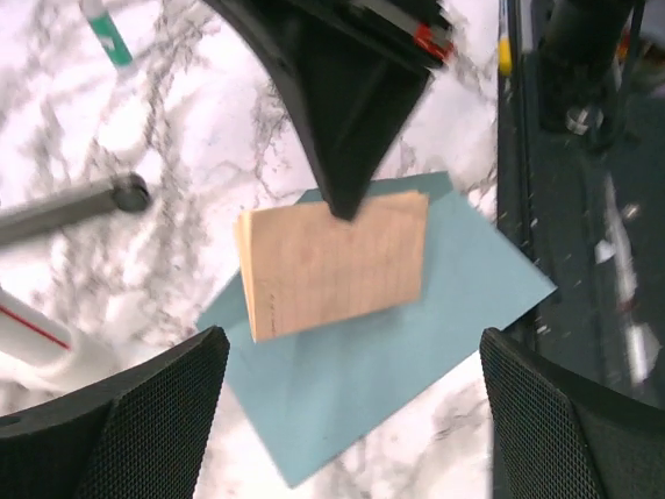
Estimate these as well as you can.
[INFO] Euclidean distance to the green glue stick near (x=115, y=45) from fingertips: 427 mm
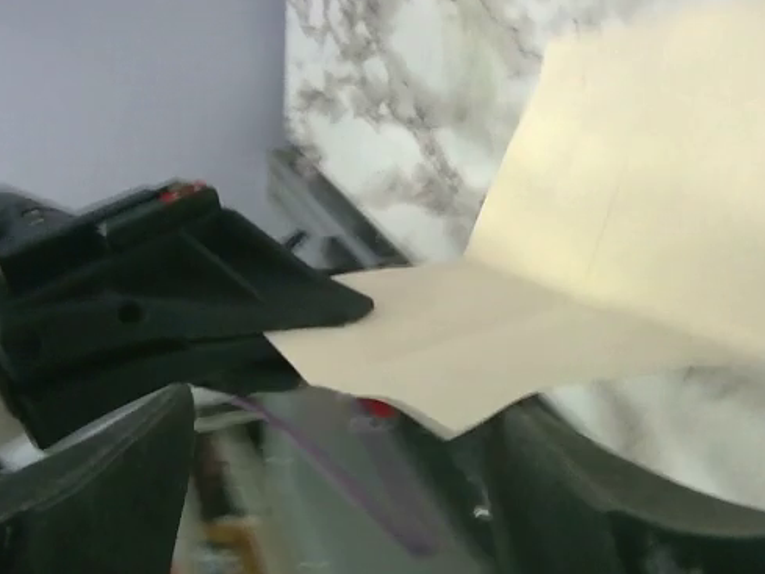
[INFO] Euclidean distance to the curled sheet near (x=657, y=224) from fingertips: 139 mm
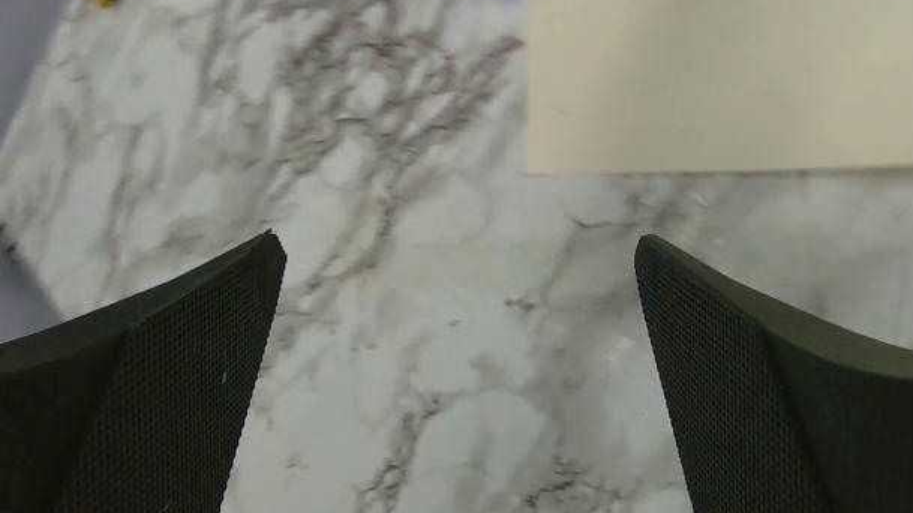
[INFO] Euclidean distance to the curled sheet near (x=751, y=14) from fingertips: 182 mm
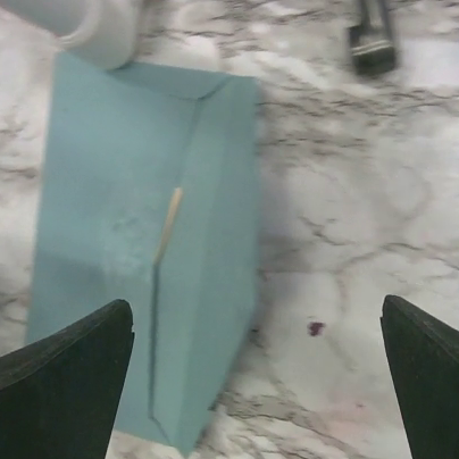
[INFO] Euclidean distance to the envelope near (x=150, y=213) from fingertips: 135 mm
